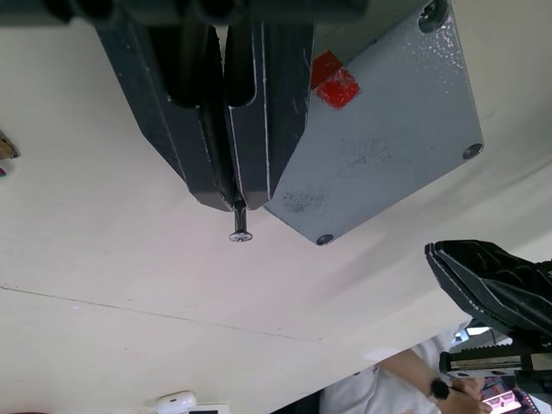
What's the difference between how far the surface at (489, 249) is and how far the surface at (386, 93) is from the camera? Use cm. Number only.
4.9

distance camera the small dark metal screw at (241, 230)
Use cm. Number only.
10.2

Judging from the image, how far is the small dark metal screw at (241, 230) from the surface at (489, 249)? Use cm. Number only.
12.5

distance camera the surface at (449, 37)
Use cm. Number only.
9.9

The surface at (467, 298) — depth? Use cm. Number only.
15.3

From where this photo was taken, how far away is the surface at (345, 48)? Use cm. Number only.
9.9

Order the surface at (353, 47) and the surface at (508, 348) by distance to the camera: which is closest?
surface at (353, 47)

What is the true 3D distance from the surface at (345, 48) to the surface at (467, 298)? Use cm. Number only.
12.3

